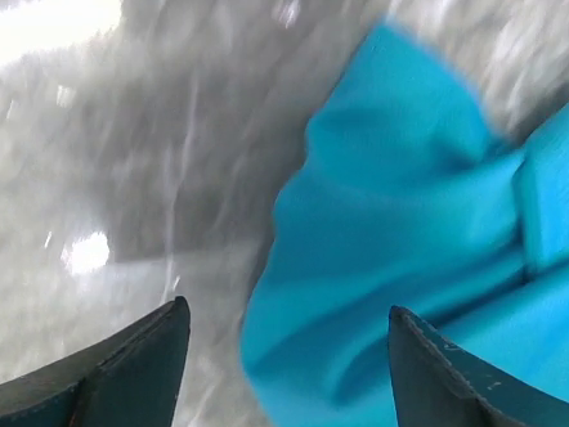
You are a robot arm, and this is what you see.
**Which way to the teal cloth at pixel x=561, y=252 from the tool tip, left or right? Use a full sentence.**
Compared with the jaws, the teal cloth is off to the right.

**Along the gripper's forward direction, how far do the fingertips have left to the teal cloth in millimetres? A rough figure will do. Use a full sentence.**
The approach-axis offset between the TCP and the teal cloth is 26 mm.

